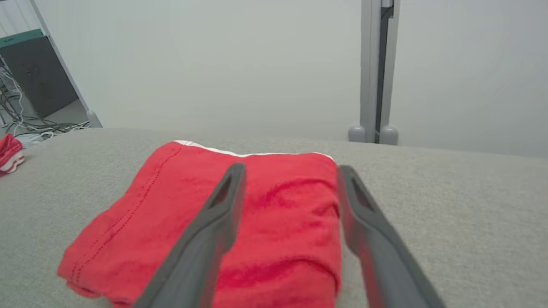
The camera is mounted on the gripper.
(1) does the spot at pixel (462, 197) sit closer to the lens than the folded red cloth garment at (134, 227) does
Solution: nope
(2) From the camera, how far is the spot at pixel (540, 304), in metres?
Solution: about 0.140 metres
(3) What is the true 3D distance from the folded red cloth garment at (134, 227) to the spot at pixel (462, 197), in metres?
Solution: about 0.263 metres
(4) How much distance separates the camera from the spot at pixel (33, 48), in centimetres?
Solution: about 175.5 centimetres
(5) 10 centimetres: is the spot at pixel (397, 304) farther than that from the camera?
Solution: nope
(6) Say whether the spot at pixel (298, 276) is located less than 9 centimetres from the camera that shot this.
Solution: nope
